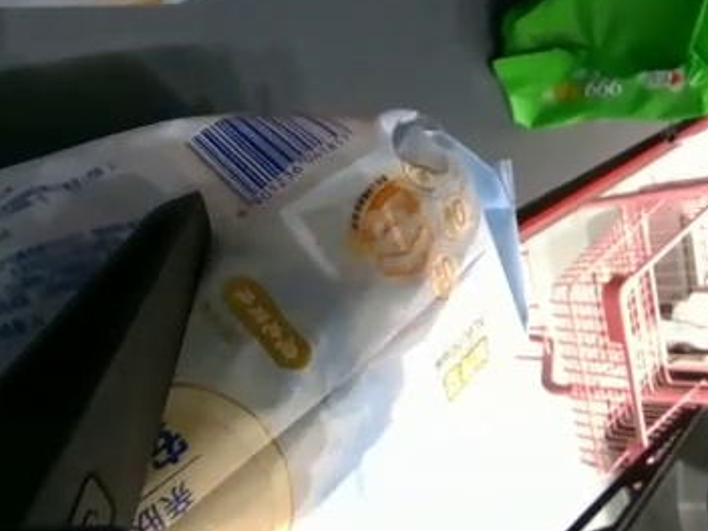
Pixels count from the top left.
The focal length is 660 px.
range the white pack near (x=276, y=280) to point (x=163, y=467) = 1.4 inches
camera depth of the white pack near (x=276, y=280) = 4.6 inches
point (x=13, y=330)-to-point (x=401, y=57) depth gap = 6.1 inches
point-to-point distance point (x=471, y=232)–point (x=13, y=330) = 3.4 inches
distance camera to point (x=163, y=467) = 4.1 inches
farthest of point (x=471, y=232) and point (x=519, y=107) = point (x=519, y=107)
